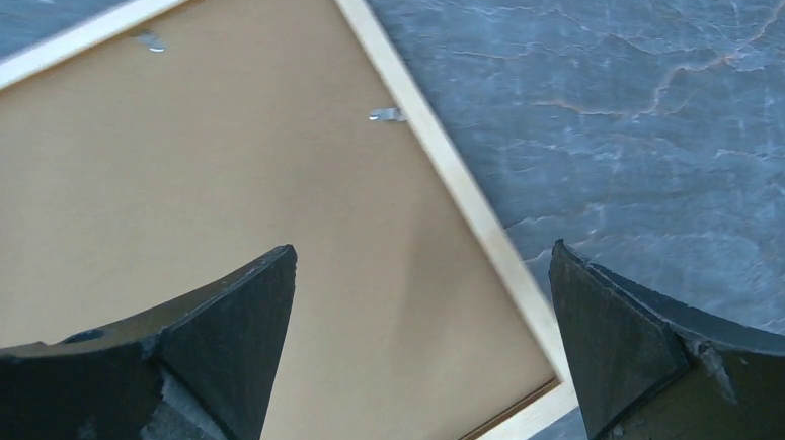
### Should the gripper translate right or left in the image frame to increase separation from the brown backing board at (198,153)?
Right

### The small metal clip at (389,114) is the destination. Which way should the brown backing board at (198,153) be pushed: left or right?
Right

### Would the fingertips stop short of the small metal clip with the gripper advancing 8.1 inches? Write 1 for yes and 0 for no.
0

